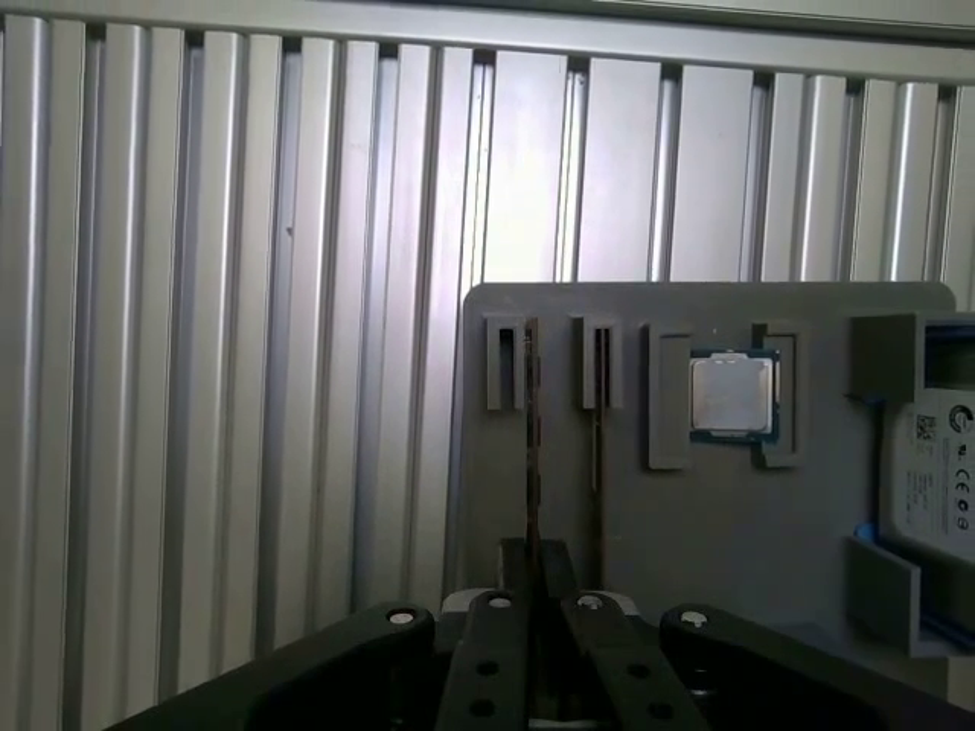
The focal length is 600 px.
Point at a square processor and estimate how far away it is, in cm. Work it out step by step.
Location: (733, 381)
Endpoints: (734, 351), (734, 440)
Apparent size = 440 - 351 = 89 px
Physical size ≈ 3.6 cm
Distance from the camera = focal length * physical size / apparent size = 600 * 3.6 / 89 = 24.3 cm
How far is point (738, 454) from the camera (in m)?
0.247
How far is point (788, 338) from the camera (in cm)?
23.6
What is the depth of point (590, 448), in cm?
24.5
